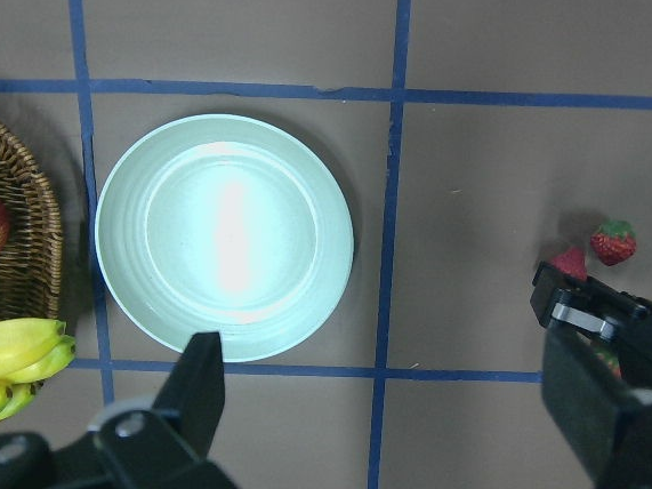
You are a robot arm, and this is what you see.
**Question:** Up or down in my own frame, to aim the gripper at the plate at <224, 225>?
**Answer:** down

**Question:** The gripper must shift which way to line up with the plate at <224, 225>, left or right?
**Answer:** left

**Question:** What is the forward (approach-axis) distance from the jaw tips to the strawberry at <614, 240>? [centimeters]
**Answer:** 24.9

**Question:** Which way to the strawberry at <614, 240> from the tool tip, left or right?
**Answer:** right

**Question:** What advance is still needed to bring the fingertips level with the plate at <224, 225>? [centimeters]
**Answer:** 26.2

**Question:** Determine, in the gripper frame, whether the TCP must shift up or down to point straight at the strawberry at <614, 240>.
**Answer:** down

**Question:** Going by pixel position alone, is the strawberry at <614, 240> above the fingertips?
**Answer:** yes

